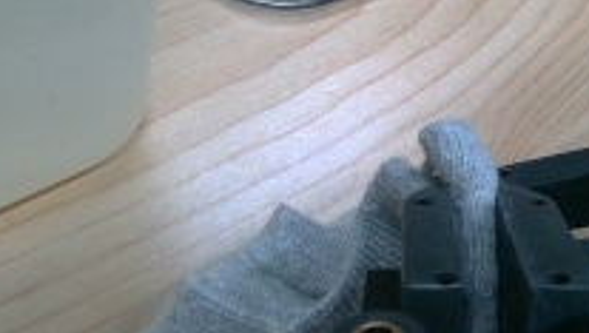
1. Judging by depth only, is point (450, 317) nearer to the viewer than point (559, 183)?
Yes.
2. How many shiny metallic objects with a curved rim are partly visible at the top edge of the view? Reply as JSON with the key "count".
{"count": 1}
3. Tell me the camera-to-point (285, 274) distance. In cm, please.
13.6 centimeters.
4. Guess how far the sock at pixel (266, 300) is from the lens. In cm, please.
12.7 centimeters.
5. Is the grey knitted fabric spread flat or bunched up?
The grey knitted fabric is bunched up.
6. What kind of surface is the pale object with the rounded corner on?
A light wood-grain surface
